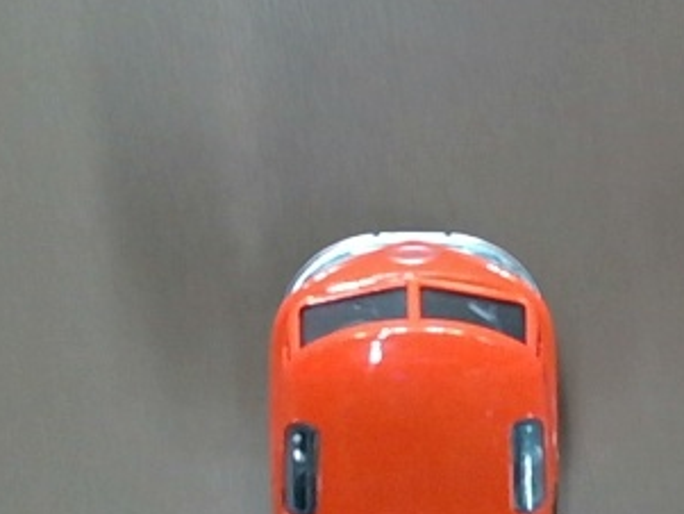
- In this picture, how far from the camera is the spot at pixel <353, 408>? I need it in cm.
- In camera coordinates, the spot at pixel <353, 408> has a depth of 13 cm.
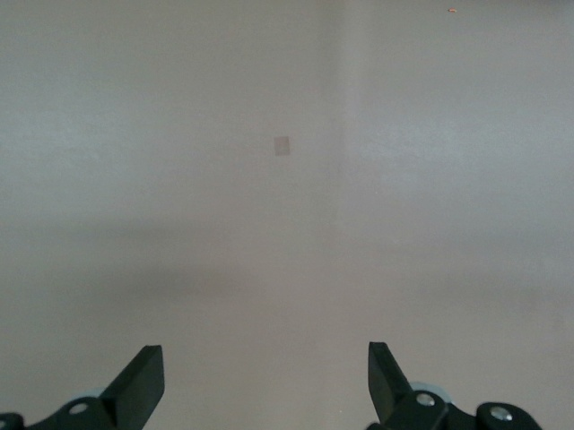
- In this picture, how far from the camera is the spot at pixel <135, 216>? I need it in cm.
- In camera coordinates, the spot at pixel <135, 216> has a depth of 56 cm.
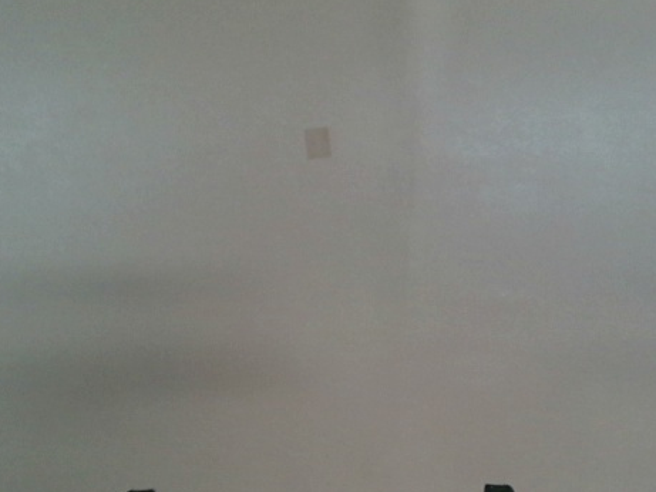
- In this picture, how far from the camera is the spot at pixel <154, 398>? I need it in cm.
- In camera coordinates, the spot at pixel <154, 398> has a depth of 58 cm.
